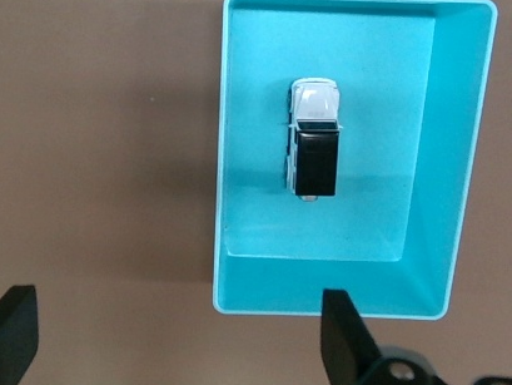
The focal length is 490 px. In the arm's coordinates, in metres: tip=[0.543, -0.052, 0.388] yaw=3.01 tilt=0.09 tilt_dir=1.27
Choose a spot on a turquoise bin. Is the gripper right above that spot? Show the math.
Turquoise bin: pixel (406, 59)
Spot straight below the gripper: (207, 107)
Error right in the picture ≈ 0.218 m
Error up in the picture ≈ 0.051 m
Picture right, in the arm's axes = (cos(yaw), sin(yaw)) = (cos(3.01), sin(3.01)) = (-0.991, 0.131)
Picture up, in the arm's axes = (-sin(yaw), cos(yaw)) = (-0.131, -0.991)
Move = error right · picture right + error up · picture up = 0.218 · (-0.991, 0.131) + 0.051 · (-0.131, -0.991) = (-0.223, -0.022) m
Goal = tip + move = (0.543, -0.052) + (-0.223, -0.022) = (0.320, -0.074) m
Distance to move = √((-0.223)² + (-0.022)²) = 0.224 m
Lined up (within 0.02 m)? 0.224 ≥ 0.02, so no
